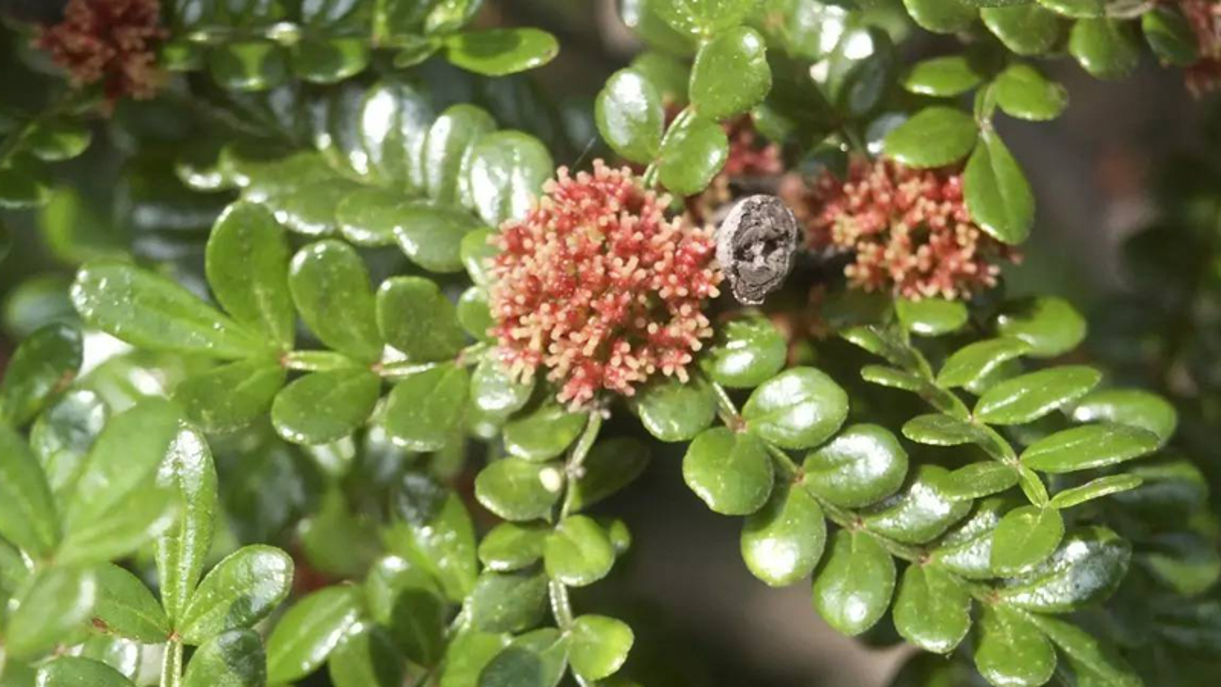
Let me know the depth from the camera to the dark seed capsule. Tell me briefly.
Somewhere near 160 millimeters.
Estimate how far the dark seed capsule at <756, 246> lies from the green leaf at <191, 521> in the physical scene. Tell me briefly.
About 49 millimeters apart.
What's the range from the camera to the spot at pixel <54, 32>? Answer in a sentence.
It's about 180 millimeters away.
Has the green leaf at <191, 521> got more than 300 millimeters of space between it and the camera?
Nope
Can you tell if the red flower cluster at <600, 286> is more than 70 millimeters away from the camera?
Yep
